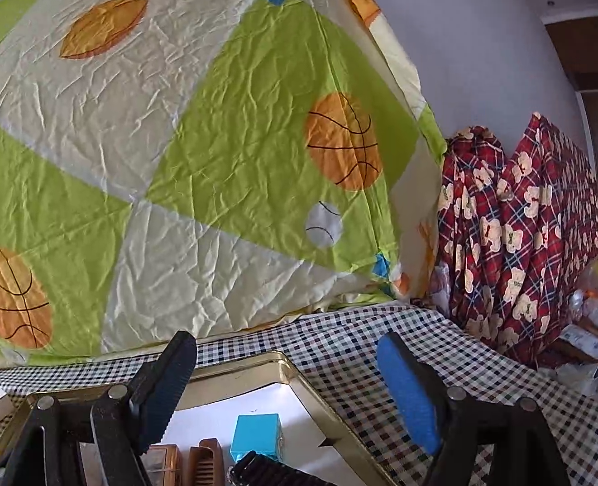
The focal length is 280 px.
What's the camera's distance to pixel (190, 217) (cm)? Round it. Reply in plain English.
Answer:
The estimated depth of pixel (190, 217) from the camera is 33 cm.
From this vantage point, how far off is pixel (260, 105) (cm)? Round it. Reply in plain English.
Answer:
In this image, the depth of pixel (260, 105) is roughly 36 cm.
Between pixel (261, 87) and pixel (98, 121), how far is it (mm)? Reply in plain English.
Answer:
The direct distance between pixel (98, 121) and pixel (261, 87) works out to 232 mm.
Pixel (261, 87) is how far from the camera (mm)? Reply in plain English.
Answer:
Pixel (261, 87) appears at a camera distance of 355 mm.
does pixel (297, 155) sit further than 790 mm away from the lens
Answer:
no
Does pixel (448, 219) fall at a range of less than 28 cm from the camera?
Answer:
no
